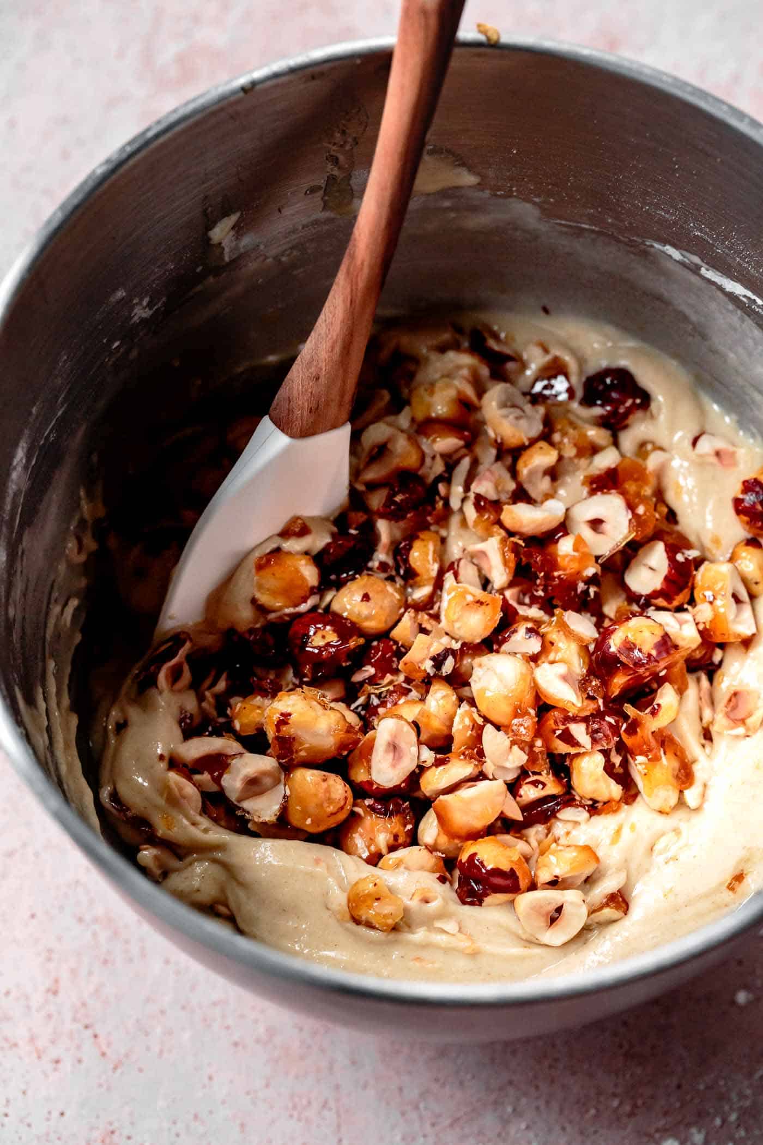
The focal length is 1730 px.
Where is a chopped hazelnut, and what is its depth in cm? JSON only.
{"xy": [309, 728], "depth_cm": 39.4}
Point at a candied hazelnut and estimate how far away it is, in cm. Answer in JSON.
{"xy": [641, 650], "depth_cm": 39.7}
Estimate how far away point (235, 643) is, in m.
0.421
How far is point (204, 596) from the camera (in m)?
0.420
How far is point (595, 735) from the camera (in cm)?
39.6
